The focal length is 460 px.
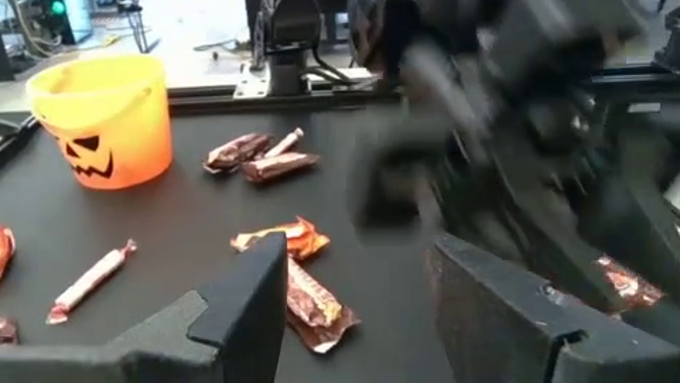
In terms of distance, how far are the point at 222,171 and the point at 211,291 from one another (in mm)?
464

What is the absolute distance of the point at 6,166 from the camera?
0.546 metres

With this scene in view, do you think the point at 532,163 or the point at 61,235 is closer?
the point at 532,163

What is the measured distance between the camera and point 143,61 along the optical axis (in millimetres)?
527

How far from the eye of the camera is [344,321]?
323 mm

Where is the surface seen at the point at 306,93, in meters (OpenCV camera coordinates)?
(-0.051, -0.145, 0.674)

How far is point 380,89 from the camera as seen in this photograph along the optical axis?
26.79 inches

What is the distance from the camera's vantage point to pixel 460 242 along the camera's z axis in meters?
0.097

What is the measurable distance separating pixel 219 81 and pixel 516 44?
0.610 m

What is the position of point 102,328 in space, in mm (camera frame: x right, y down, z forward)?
(-176, 102, 331)

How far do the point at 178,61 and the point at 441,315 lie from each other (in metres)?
3.811

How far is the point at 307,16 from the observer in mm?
589

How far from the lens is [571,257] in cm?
18.0

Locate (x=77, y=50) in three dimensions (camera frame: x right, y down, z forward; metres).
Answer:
(-2.525, -1.356, 4.194)

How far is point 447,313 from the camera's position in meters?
0.094

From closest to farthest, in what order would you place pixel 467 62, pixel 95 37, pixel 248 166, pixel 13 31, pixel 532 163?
pixel 532 163 → pixel 467 62 → pixel 248 166 → pixel 13 31 → pixel 95 37

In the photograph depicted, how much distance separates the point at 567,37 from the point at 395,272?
0.234 meters

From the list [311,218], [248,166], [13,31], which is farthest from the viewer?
[13,31]

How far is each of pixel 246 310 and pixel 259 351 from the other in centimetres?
1.3

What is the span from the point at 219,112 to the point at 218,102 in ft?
0.051

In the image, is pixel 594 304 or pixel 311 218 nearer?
pixel 594 304

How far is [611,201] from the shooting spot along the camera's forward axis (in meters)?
0.223

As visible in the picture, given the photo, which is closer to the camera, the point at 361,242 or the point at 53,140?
the point at 361,242
